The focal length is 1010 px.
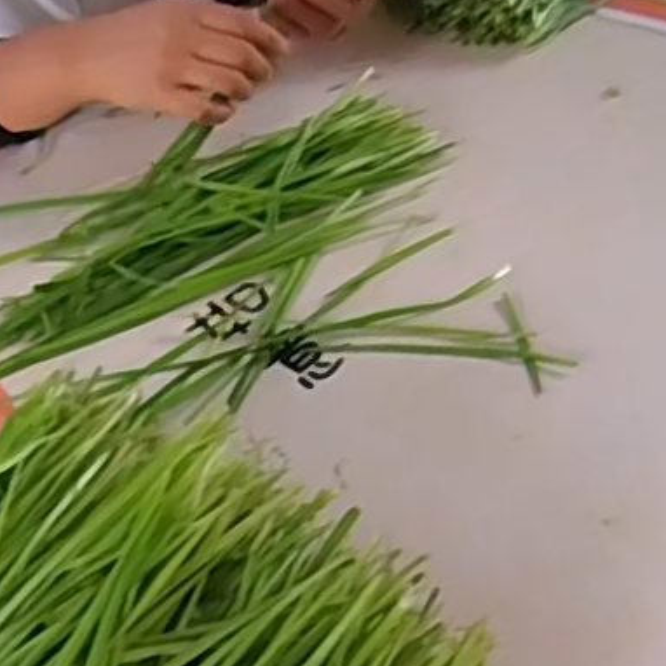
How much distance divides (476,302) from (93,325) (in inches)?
8.66

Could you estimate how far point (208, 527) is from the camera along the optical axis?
0.388m

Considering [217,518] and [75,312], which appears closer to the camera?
[217,518]

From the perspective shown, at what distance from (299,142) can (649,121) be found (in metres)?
0.237

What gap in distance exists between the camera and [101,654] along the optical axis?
36.3cm

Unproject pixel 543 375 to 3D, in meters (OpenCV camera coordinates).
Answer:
(0.108, 0.022, 0.516)

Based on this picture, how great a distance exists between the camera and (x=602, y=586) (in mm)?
430

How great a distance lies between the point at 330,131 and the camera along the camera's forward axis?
67.7 centimetres

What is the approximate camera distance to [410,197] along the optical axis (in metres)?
0.638

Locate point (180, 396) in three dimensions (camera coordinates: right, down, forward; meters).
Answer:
(-0.080, 0.033, 0.537)

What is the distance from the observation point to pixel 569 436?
487mm

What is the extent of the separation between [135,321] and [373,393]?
0.494ft

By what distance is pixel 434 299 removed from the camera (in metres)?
0.569

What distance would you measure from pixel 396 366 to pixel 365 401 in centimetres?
2.8

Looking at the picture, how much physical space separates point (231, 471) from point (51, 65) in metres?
0.399

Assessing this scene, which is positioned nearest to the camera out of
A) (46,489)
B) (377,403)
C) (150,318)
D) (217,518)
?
(217,518)

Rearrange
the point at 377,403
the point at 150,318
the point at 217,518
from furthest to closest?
the point at 150,318
the point at 377,403
the point at 217,518

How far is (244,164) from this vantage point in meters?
0.658

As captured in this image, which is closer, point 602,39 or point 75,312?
point 75,312

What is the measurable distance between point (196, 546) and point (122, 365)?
7.80 inches

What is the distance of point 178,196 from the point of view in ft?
2.131

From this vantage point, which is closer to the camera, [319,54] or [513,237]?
[513,237]

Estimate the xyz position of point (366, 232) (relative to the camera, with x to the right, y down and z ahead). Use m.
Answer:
(0.021, -0.061, 0.618)
